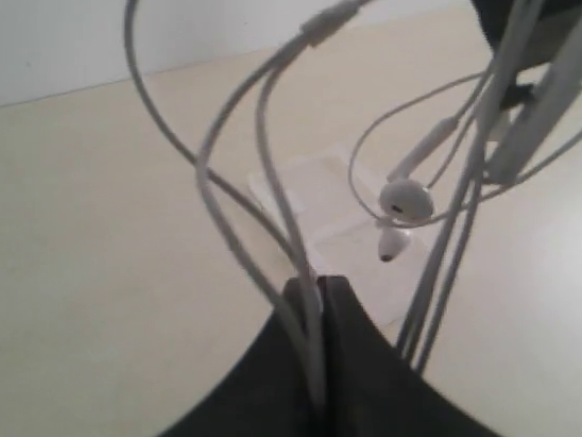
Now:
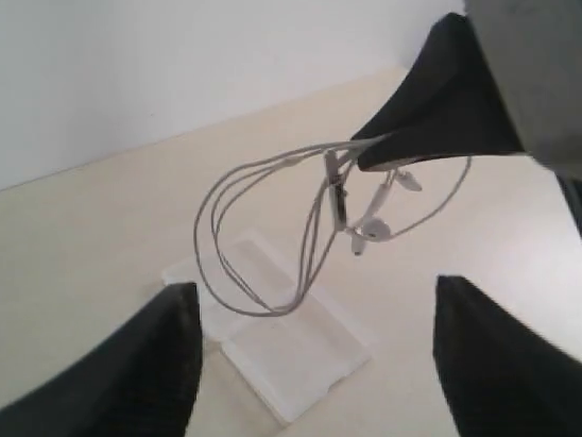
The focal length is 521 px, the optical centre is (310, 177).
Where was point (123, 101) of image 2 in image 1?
[217, 4]
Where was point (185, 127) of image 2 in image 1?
[275, 39]
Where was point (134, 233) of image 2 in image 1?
[222, 139]
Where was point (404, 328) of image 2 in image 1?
[498, 261]
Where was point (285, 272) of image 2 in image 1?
[372, 192]
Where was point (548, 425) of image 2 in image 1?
on the gripper
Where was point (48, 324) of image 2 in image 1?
[139, 215]
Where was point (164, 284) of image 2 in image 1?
[250, 190]
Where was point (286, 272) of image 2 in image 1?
[373, 192]
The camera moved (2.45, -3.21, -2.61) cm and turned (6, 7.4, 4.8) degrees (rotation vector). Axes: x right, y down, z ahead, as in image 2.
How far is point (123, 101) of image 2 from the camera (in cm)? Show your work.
Match in image 1: (217, 4)
Lens distortion: small
With the camera's turn undone = (217, 4) rotated by (-6, -7.4, -4.8) degrees = (137, 69)
Disparity in y = 69 - 101 = -32 px
Pixels from centre = 69 - 177 = -108 px
Depth = (focal length × move down - pixels from centre × move ahead) / disparity = (521 × (-3.21) - (-108) × (-2.61)) / (-32) = (-1672.41 - 281.88) / (-32) = -1954.29 / (-32) = 61.1 cm
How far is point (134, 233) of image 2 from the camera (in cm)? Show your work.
Match in image 1: (222, 139)
Lens distortion: small
With the camera's turn undone = (222, 139) rotated by (-6, -7.4, -4.8) degrees = (150, 204)
Disparity in y = 204 - 233 = -29 px
Pixels from centre = 204 - 177 = 27 px
Depth = (focal length × move down - pixels from centre × move ahead) / disparity = (521 × (-3.21) - 27 × (-2.61)) / (-29) = (-1672.41 - (-70.47)) / (-29) = -1601.94 / (-29) = 55.2 cm
